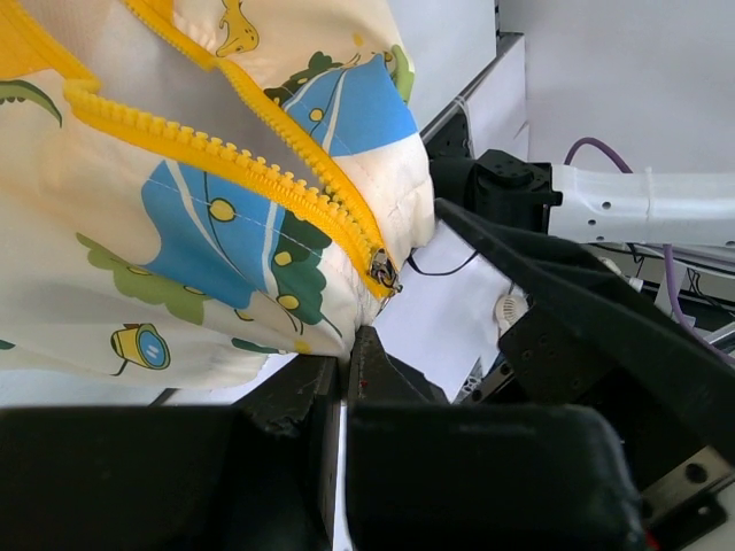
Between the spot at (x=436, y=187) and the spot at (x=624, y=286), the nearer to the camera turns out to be the spot at (x=624, y=286).
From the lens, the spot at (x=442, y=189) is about 47.1 cm away.
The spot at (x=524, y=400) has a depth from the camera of 21.3 cm.
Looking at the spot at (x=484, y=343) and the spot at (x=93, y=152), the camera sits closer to the spot at (x=93, y=152).
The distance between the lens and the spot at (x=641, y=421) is 16.4 cm.
